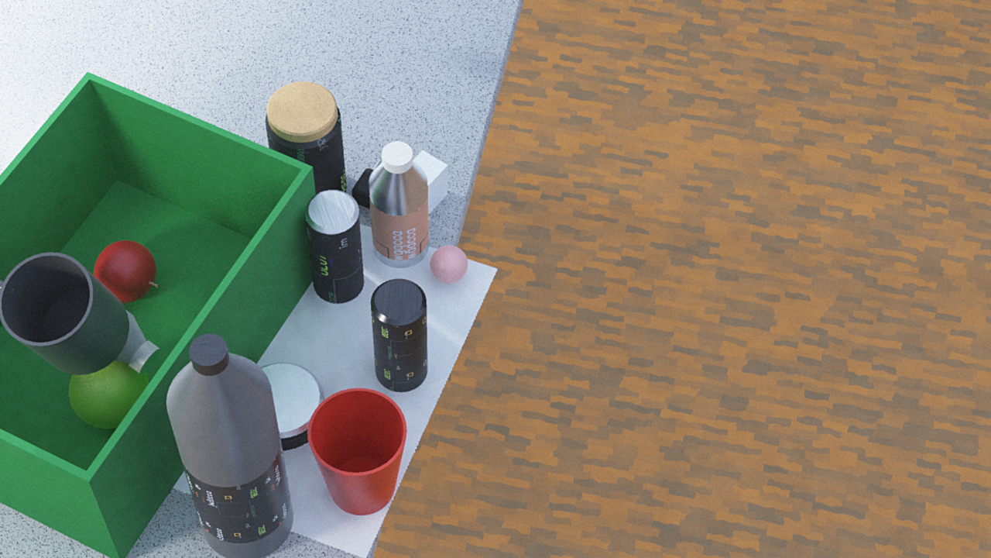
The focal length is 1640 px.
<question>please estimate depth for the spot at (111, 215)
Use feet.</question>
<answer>About 5.8 ft.</answer>
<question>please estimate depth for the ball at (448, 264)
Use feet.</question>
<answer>About 5.6 ft.</answer>
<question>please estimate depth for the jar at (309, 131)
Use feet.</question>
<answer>About 5.4 ft.</answer>
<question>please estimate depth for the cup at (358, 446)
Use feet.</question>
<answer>About 5.2 ft.</answer>
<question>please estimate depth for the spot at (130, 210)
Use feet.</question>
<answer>About 5.8 ft.</answer>
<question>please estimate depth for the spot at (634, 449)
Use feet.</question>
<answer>About 8.5 ft.</answer>
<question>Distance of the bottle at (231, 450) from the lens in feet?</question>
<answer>About 4.5 ft.</answer>
